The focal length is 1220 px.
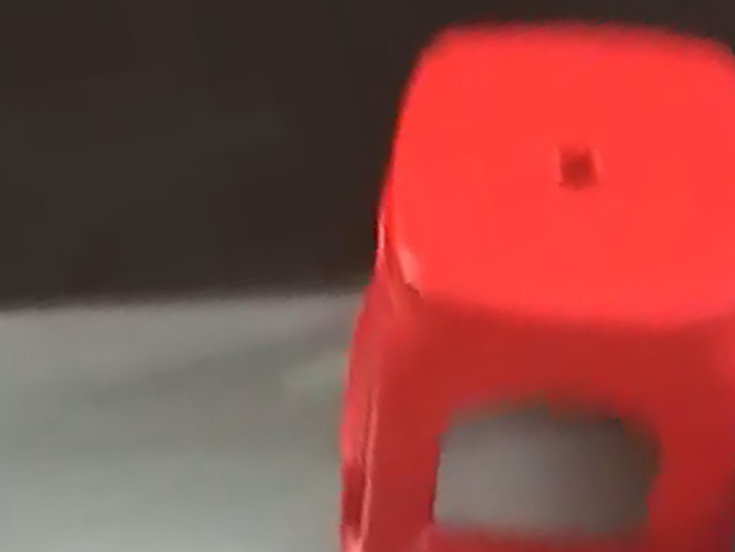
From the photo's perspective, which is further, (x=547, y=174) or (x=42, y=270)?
(x=42, y=270)

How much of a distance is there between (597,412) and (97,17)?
0.888m

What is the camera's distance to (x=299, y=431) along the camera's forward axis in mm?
1226

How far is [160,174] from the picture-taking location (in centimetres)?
170.8

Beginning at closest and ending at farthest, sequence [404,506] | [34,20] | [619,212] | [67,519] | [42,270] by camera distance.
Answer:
1. [619,212]
2. [404,506]
3. [67,519]
4. [34,20]
5. [42,270]

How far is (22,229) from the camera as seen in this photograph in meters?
1.709

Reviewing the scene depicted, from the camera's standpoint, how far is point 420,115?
915 millimetres

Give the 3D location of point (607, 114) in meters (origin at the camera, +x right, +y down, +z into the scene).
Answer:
(0.173, -0.117, 0.892)

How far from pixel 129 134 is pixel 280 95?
214mm

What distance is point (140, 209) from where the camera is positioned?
5.663 ft

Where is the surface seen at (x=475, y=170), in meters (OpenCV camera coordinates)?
(0.079, -0.077, 0.902)

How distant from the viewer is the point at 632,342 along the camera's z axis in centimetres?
84.9

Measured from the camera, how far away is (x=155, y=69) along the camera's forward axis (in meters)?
1.600

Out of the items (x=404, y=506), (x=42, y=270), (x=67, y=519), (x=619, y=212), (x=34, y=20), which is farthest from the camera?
(x=42, y=270)

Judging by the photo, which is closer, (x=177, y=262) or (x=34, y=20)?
(x=34, y=20)

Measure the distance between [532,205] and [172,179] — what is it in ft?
3.000

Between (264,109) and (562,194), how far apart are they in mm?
860

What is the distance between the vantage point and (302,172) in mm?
1745

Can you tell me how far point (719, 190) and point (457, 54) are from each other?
21.9 cm

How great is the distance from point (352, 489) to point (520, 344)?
281 mm

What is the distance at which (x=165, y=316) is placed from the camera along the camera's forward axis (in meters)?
1.297

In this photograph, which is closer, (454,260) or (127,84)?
(454,260)

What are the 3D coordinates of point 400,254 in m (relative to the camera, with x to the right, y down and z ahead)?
(0.024, -0.016, 0.892)
